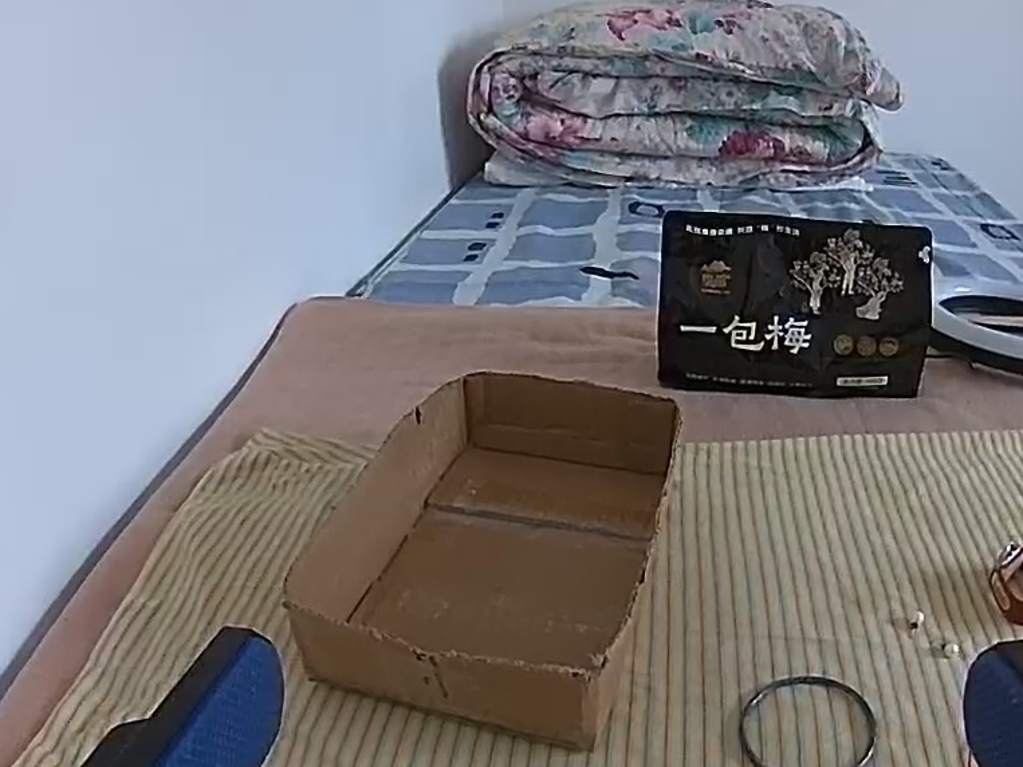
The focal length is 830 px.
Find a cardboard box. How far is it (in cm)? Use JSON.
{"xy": [473, 579], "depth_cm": 48.3}
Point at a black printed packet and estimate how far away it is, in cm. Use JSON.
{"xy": [771, 301], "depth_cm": 68.4}
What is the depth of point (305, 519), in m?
0.528
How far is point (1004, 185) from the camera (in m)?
1.819
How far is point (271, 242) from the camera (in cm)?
77.9
